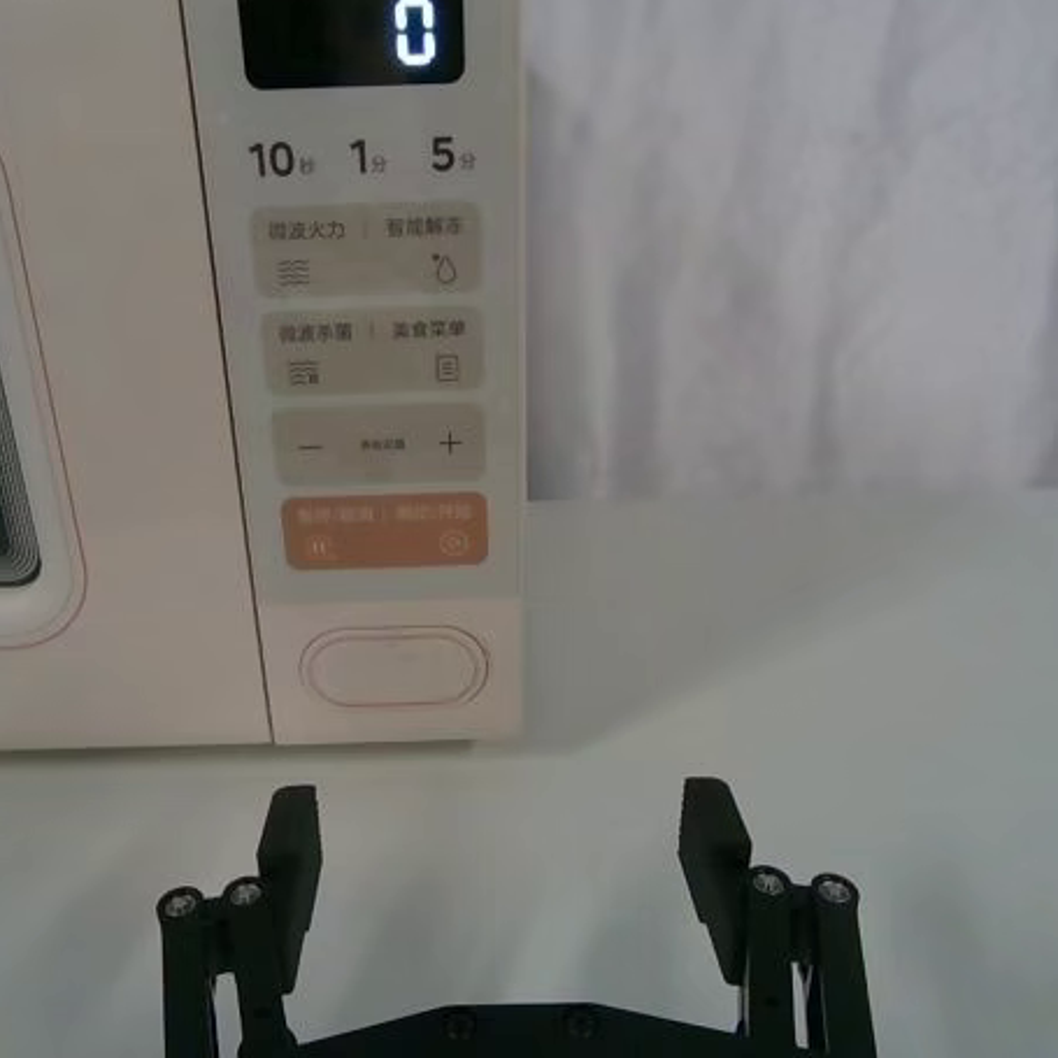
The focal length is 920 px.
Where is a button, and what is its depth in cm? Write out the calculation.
Location: (361, 668)
Opposite edges: (301, 667), (487, 667)
Size in pixels = 487 − 301 = 186 px
Real size ≈ 5.7 cm
Depth = focal length × real size / size in pixels = 920 × 5.7 / 186 = 28.2 cm
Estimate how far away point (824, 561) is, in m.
0.43
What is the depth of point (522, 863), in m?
0.26
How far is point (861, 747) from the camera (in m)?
0.31
